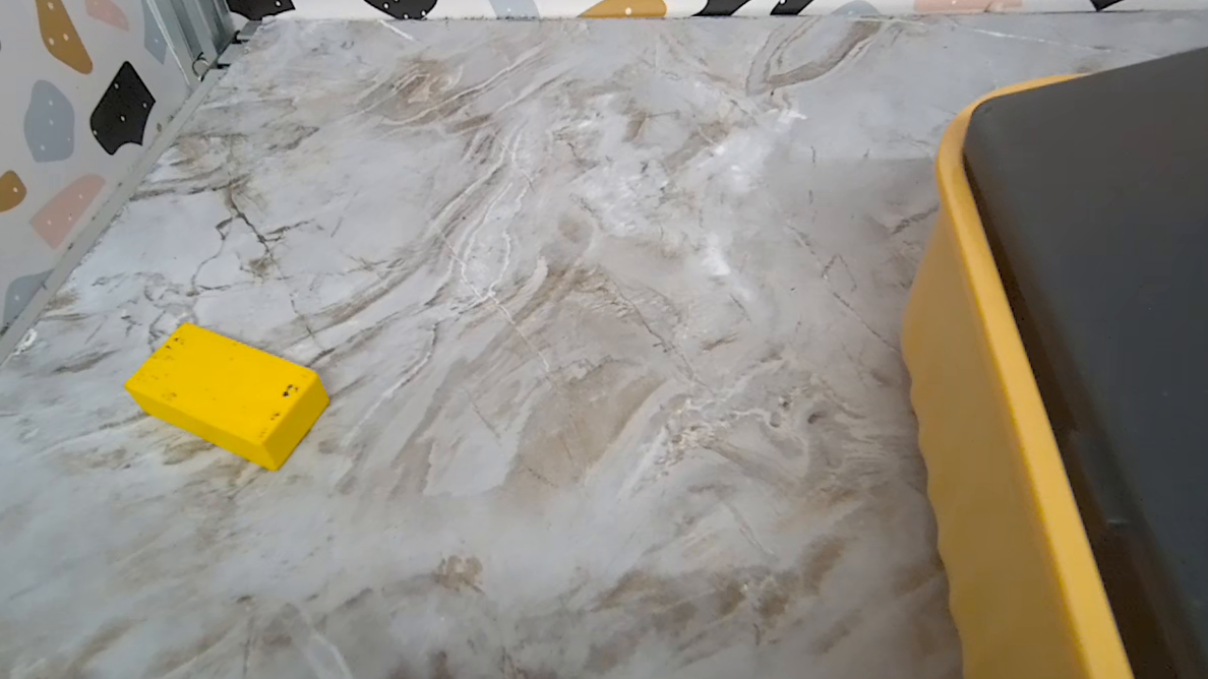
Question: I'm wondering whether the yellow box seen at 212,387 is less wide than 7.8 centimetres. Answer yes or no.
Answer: Yes.

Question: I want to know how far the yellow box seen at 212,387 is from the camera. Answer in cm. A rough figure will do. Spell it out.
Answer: Twenty-three centimetres.

